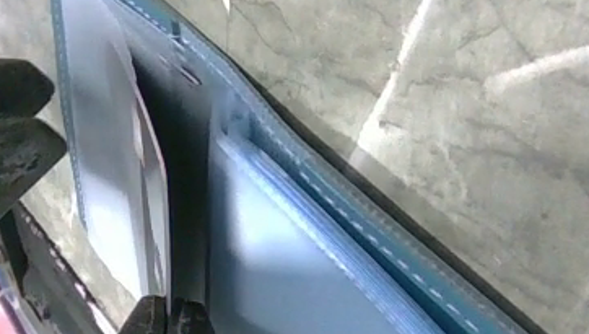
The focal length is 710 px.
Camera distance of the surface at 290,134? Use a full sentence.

From where the picture was taken, the surface at 290,134 is about 4.6 inches away.

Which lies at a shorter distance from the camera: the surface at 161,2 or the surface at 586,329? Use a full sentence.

Looking at the surface at 161,2 and the surface at 586,329, what sits nearer the lens is the surface at 586,329.

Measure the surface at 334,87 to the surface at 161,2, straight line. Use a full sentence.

The surface at 334,87 and the surface at 161,2 are 2.0 inches apart.

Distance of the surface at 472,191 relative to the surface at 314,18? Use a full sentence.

The estimated distance from the surface at 472,191 to the surface at 314,18 is 1.3 inches.

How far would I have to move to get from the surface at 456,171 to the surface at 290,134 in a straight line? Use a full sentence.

As the crow flies, the surface at 456,171 to the surface at 290,134 is 1.3 inches.

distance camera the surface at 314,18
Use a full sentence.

The surface at 314,18 has a depth from the camera of 4.1 inches.

